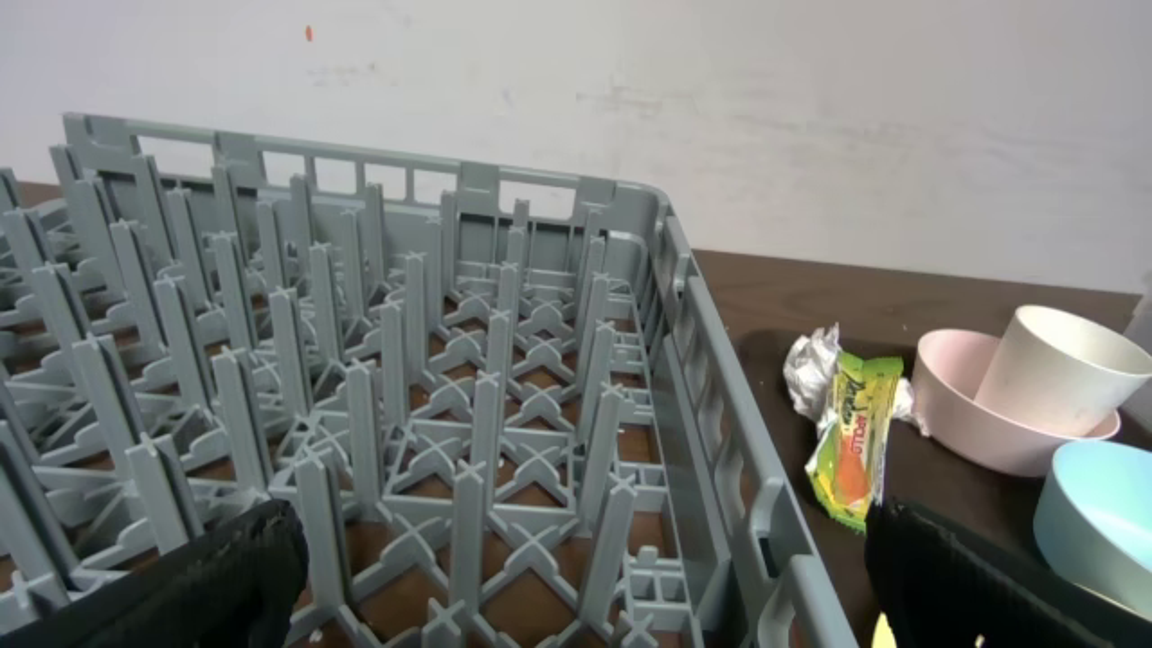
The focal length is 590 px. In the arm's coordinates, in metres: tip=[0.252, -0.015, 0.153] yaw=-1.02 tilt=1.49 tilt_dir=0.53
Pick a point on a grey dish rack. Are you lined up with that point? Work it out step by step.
Grey dish rack: pixel (357, 342)
Going straight down, the gripper lands: below the image
Offset right in the image ≈ -0.128 m
Offset up in the image ≈ 0.266 m
Image right, in the arm's axes = (cos(yaw), sin(yaw)) = (cos(-1.02), sin(-1.02)) = (0.523, -0.852)
Image up, in the arm's axes = (-sin(yaw), cos(yaw)) = (0.852, 0.523)
Move = offset right × image right + offset up × image up = -0.128 × (0.523, -0.852) + 0.266 × (0.852, 0.523) = (0.160, 0.248) m
Goal = tip + move = (0.252, -0.015) + (0.160, 0.248) = (0.412, 0.233) m
Length of the move = √(0.160² + 0.248²) = 0.295 m
Lined up (within 0.02 m)? 0.295 ≥ 0.02, so no
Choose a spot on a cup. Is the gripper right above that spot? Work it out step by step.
Cup: pixel (1070, 368)
Going straight down, the gripper lands: below the image
Offset right in the image ≈ 0.302 m
Offset up in the image ≈ 0.212 m
Image right, in the arm's axes = (cos(yaw), sin(yaw)) = (cos(-1.02), sin(-1.02)) = (0.523, -0.852)
Image up, in the arm's axes = (-sin(yaw), cos(yaw)) = (0.852, 0.523)
Move = offset right × image right + offset up × image up = 0.302 × (0.523, -0.852) + 0.212 × (0.852, 0.523) = (0.339, -0.146) m
Goal = tip + move = (0.252, -0.015) + (0.339, -0.146) = (0.591, -0.161) m
Length of the move = √(0.339² + (-0.146)²) = 0.369 m
Lined up (within 0.02 m)? 0.369 ≥ 0.02, so no
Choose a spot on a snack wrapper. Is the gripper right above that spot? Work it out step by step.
Snack wrapper: pixel (846, 465)
Going straight down, the gripper lands: below the image
Offset right in the image ≈ 0.175 m
Offset up in the image ≈ 0.179 m
Image right, in the arm's axes = (cos(yaw), sin(yaw)) = (cos(-1.02), sin(-1.02)) = (0.523, -0.852)
Image up, in the arm's axes = (-sin(yaw), cos(yaw)) = (0.852, 0.523)
Move = offset right × image right + offset up × image up = 0.175 × (0.523, -0.852) + 0.179 × (0.852, 0.523) = (0.244, -0.055) m
Goal = tip + move = (0.252, -0.015) + (0.244, -0.055) = (0.496, -0.070) m
Length of the move = √(0.244² + (-0.055)²) = 0.250 m
Lined up (within 0.02 m)? 0.250 ≥ 0.02, so no
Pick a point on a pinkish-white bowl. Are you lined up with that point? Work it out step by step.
Pinkish-white bowl: pixel (990, 440)
Going straight down, the gripper lands: below the image
Offset right in the image ≈ 0.278 m
Offset up in the image ≈ 0.207 m
Image right, in the arm's axes = (cos(yaw), sin(yaw)) = (cos(-1.02), sin(-1.02)) = (0.523, -0.852)
Image up, in the arm's axes = (-sin(yaw), cos(yaw)) = (0.852, 0.523)
Move = offset right × image right + offset up × image up = 0.278 × (0.523, -0.852) + 0.207 × (0.852, 0.523) = (0.322, -0.129) m
Goal = tip + move = (0.252, -0.015) + (0.322, -0.129) = (0.574, -0.144) m
Length of the move = √(0.322² + (-0.129)²) = 0.347 m
Lined up (within 0.02 m)? 0.347 ≥ 0.02, so no
